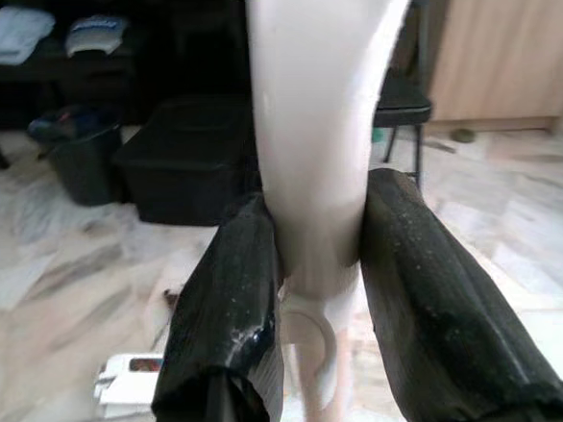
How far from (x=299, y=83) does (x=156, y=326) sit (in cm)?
93.3

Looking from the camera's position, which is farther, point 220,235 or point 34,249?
point 34,249

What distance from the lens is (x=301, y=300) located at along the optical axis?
90mm

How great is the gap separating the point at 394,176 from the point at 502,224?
1215mm

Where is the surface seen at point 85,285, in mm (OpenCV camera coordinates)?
(-508, 191, 996)

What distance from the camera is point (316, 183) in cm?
7.1

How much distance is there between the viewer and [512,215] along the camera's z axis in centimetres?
115.9

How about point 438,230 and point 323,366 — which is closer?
point 438,230

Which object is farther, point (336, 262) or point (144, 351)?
point (144, 351)

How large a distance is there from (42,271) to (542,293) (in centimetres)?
127.6

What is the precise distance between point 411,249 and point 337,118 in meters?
0.024

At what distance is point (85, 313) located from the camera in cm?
93.0

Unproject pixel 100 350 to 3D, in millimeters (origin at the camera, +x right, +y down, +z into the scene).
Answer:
(-405, 311, 861)

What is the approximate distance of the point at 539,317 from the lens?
89.9cm

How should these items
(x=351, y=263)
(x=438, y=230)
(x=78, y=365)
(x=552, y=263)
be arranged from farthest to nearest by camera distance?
(x=552, y=263)
(x=78, y=365)
(x=351, y=263)
(x=438, y=230)

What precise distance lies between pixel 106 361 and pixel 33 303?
31.4cm

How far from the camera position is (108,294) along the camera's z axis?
0.970 metres

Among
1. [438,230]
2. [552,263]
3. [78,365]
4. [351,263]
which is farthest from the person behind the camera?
[552,263]

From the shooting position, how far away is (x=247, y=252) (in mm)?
64

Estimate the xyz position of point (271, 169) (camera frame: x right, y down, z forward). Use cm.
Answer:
(-0.2, -0.8, 7.3)

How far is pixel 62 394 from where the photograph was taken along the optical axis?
0.802m

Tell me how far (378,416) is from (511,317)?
2.554 feet

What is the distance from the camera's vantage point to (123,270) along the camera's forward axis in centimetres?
103.1
